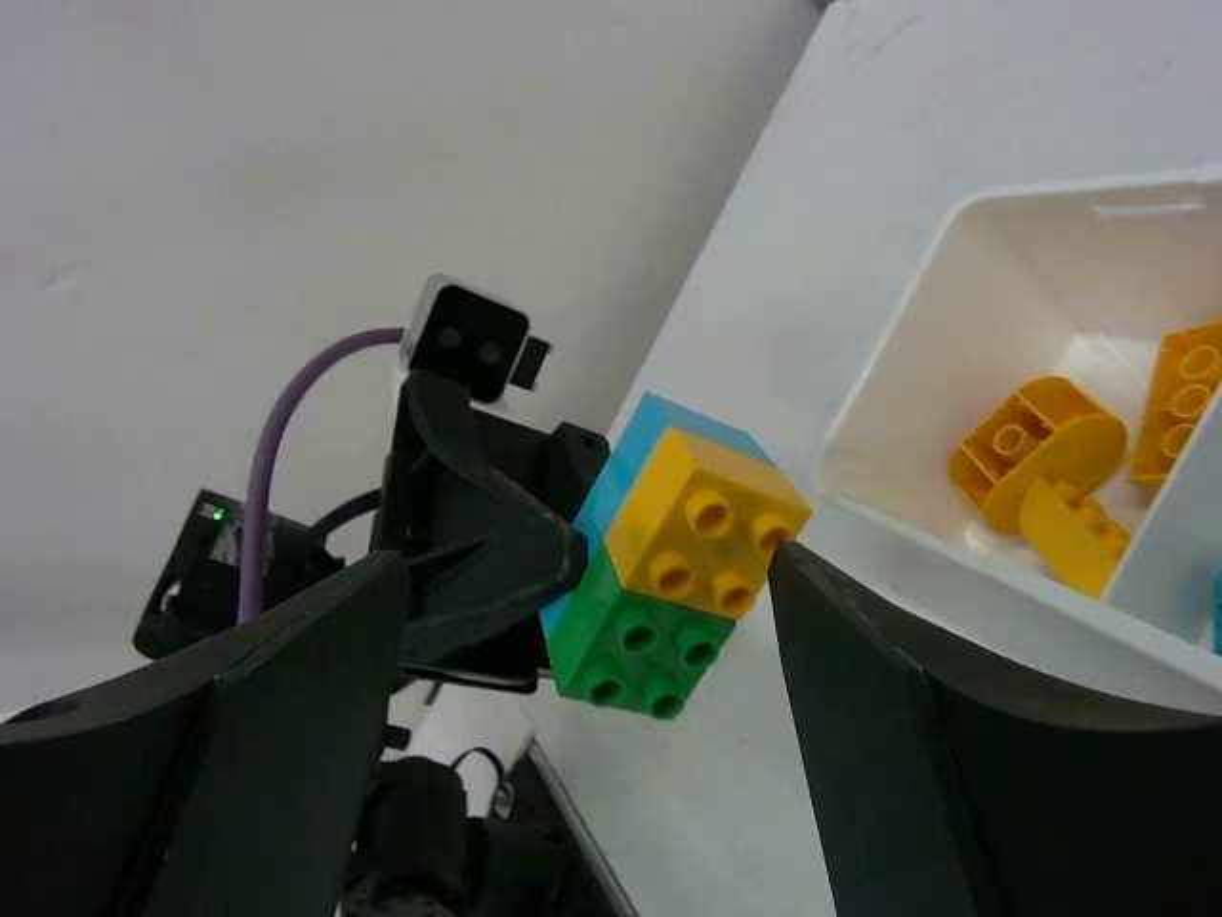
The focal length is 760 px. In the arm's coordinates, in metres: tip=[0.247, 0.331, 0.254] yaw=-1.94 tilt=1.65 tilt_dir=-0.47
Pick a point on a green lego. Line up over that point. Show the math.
Green lego: pixel (625, 650)
Where the gripper would land: (669, 601)
Error right in the picture: about -0.017 m
Error up in the picture: about -0.002 m
Picture right, in the arm's axes = (cos(yaw), sin(yaw)) = (cos(-1.94), sin(-1.94)) = (-0.361, -0.933)
Picture up, in the arm's axes = (-sin(yaw), cos(yaw)) = (0.933, -0.361)
Move = error right * picture right + error up * picture up = -0.017 * (-0.361, -0.933) + (-0.002) * (0.933, -0.361) = (0.004, 0.017) m
New position = tip + move = (0.247, 0.331) + (0.004, 0.017) = (0.251, 0.348) m
Length of the move = sqrt(0.004^2 + 0.017^2) = 0.017 m
Already lined up (within 0.02 m)? 0.017 < 0.02, so yes
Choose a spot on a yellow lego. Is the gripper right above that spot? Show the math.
Yellow lego: pixel (707, 511)
Where the gripper would land: (669, 601)
Error right in the picture: about 0.017 m
Error up in the picture: about 0.011 m
Picture right, in the arm's axes = (cos(yaw), sin(yaw)) = (cos(-1.94), sin(-1.94)) = (-0.361, -0.933)
Picture up, in the arm's axes = (-sin(yaw), cos(yaw)) = (0.933, -0.361)
Move = error right * picture right + error up * picture up = 0.017 * (-0.361, -0.933) + 0.011 * (0.933, -0.361) = (0.004, -0.020) m
New position = tip + move = (0.247, 0.331) + (0.004, -0.020) = (0.251, 0.311) m
Length of the move = sqrt(0.004^2 + (-0.020)^2) = 0.02040 m
Lined up (within 0.02 m)? 0.02040 >= 0.02, so no
